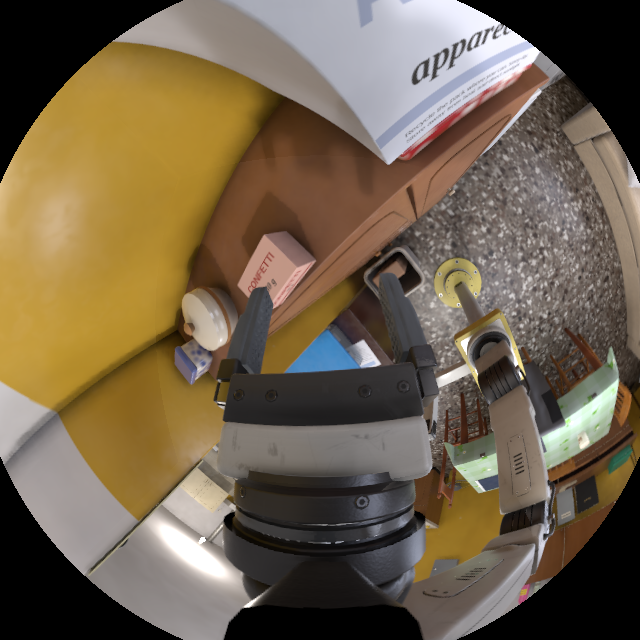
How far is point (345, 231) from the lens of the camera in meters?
0.173

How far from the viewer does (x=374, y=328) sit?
97.3cm

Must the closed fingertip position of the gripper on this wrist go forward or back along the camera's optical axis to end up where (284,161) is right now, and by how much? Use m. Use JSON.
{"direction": "forward", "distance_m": 0.034}

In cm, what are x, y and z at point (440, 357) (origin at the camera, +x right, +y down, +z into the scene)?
(101.3, 31.5, 154.3)

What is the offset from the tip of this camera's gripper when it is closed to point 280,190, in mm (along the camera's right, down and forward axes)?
(-41, -110, 50)

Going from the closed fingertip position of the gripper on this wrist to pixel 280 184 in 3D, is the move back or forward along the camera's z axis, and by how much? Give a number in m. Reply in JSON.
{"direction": "forward", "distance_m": 0.047}

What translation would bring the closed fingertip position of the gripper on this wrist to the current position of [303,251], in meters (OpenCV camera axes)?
(-0.018, -0.046, 0.063)

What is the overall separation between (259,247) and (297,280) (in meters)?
0.051

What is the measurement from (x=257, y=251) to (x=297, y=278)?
1.83 inches

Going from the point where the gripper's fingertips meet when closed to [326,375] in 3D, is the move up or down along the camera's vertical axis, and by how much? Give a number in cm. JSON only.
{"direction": "down", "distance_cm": 3.8}

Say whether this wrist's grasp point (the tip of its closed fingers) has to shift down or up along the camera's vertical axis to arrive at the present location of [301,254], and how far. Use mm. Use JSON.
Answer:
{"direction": "up", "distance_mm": 41}

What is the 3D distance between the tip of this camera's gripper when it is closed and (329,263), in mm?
119

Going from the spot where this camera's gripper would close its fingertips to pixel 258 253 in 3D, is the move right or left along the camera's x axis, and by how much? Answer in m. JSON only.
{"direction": "left", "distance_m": 0.059}

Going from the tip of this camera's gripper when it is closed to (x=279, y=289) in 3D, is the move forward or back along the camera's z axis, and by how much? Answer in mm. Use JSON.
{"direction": "forward", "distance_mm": 59}

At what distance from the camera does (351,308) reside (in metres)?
0.927

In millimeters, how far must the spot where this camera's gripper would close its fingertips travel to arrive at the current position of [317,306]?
739

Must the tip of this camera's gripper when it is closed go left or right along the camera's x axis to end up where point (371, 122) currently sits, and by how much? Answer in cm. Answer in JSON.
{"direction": "right", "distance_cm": 1.8}

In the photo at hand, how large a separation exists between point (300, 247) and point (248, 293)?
0.071 m

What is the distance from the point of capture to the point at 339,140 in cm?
13.4

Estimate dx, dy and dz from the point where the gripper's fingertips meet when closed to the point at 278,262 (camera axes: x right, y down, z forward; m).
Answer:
(-0.038, -0.031, 0.047)
